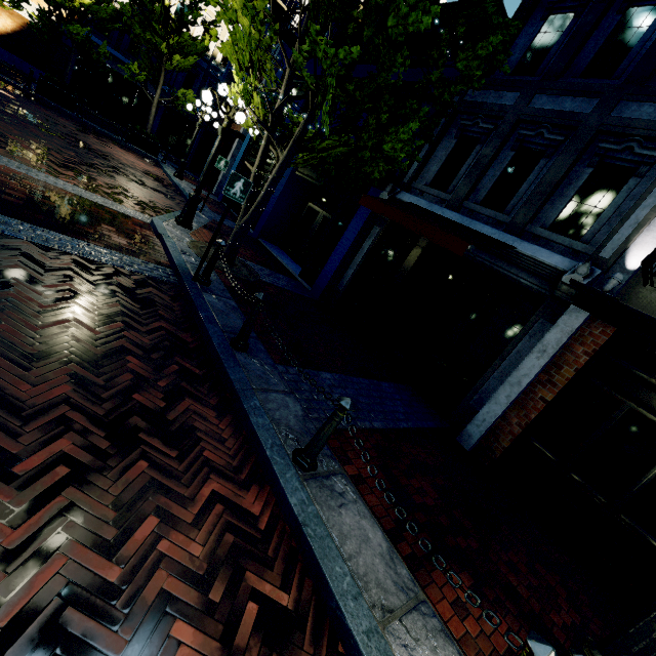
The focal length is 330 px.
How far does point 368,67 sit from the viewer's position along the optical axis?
10922 mm

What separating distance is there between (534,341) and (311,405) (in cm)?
437

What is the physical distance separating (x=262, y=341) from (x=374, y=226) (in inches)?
221

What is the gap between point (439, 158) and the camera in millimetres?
8422

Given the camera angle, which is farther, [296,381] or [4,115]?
[4,115]

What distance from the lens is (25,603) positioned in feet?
5.25

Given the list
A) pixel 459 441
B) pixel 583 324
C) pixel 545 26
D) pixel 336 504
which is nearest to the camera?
pixel 336 504

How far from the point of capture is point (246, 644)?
6.36ft

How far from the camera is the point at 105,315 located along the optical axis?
153 inches

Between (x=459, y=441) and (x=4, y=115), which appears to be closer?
(x=459, y=441)

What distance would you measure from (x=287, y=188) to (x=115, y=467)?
12.1 m

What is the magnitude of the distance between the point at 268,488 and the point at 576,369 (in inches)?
205

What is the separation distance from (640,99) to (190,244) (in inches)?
352

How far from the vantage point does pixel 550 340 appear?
218 inches

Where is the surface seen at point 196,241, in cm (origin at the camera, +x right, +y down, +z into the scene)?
(-323, -213, 805)

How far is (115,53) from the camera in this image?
20297mm

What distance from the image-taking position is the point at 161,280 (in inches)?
217

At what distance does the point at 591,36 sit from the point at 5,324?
10984 millimetres

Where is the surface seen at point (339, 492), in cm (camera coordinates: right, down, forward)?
(12, 163, 325)

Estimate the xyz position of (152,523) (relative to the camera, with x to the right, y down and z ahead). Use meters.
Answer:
(-1.19, 1.32, 2.22)

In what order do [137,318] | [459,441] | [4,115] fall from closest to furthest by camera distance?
[137,318] < [459,441] < [4,115]

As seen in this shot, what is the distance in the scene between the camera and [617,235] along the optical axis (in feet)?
17.8

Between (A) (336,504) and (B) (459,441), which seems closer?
(A) (336,504)
